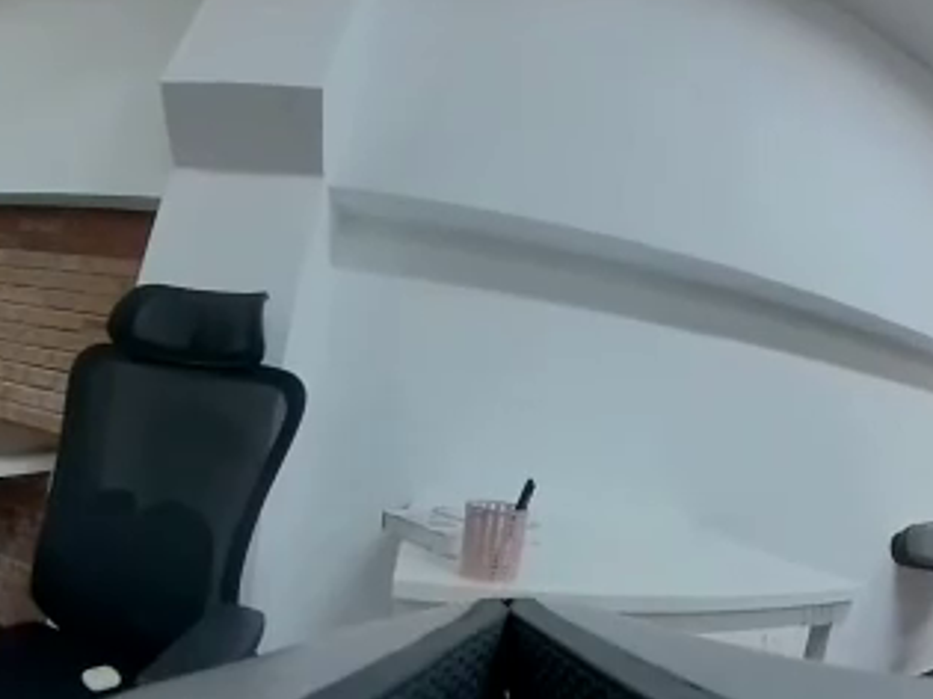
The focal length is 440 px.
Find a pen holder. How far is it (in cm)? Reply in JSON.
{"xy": [490, 528], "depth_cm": 55.5}
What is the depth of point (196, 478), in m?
0.697
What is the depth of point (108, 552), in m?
0.615
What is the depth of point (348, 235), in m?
1.149
